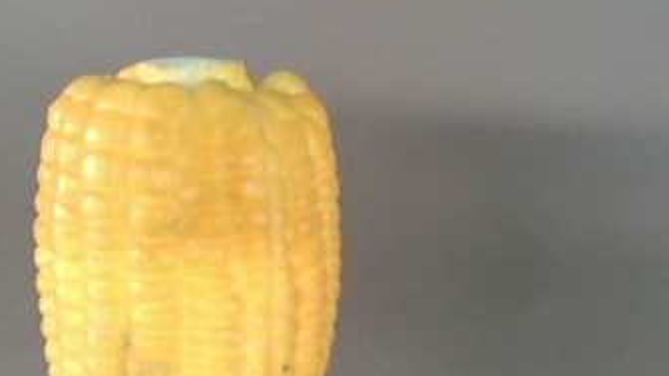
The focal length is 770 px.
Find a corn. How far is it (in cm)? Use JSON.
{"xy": [188, 203], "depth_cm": 11.9}
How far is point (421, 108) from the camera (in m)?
0.410
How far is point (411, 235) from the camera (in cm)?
42.5
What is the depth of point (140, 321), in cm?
12.0
